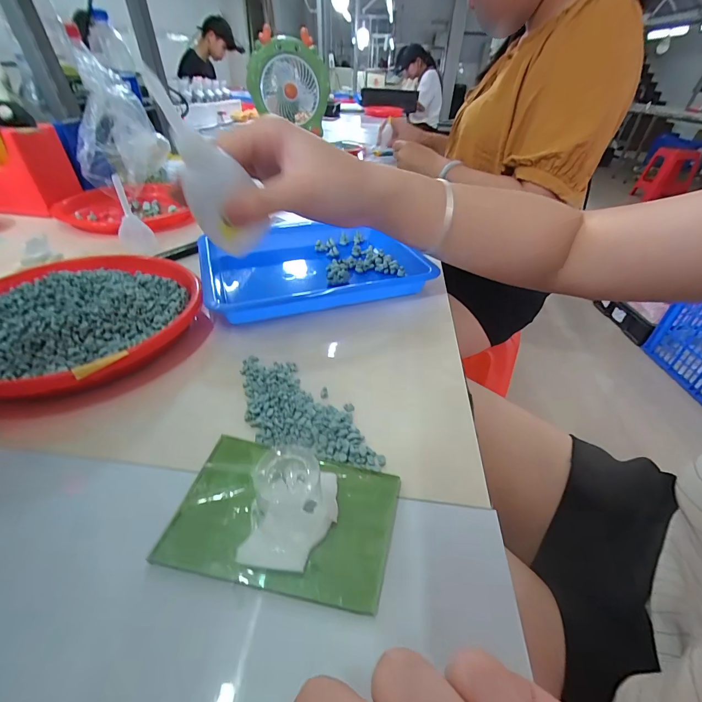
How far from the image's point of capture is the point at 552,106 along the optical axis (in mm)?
546

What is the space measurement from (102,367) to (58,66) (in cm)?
63.8

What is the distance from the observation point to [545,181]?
22.07 inches

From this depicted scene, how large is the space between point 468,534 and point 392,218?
8.53 inches

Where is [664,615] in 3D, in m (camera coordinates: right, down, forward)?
(0.216, 0.182, 0.237)

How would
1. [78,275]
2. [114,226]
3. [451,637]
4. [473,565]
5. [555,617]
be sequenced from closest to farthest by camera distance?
1. [451,637]
2. [473,565]
3. [555,617]
4. [78,275]
5. [114,226]

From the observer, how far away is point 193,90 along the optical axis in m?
1.373

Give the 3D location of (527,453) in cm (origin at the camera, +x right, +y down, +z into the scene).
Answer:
(18.9, 10.9, 36.8)

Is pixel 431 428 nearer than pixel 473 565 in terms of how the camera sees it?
No

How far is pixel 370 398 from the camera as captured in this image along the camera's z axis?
0.241 meters

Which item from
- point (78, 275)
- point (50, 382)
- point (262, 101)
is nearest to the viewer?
point (50, 382)

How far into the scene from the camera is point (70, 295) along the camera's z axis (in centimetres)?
29.3

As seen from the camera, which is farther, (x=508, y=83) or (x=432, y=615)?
(x=508, y=83)

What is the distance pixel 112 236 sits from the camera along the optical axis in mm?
418

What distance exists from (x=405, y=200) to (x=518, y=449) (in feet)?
0.932

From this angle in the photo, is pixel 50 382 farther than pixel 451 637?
Yes

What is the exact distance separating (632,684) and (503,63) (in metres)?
0.849

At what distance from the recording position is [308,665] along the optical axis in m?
0.129

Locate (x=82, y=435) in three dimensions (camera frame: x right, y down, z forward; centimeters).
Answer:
(-16.0, 5.0, 20.6)

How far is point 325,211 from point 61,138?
48.2cm

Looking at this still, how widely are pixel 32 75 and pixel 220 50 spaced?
84.75 inches

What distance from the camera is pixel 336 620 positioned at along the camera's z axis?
0.140 meters

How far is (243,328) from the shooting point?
0.952 ft
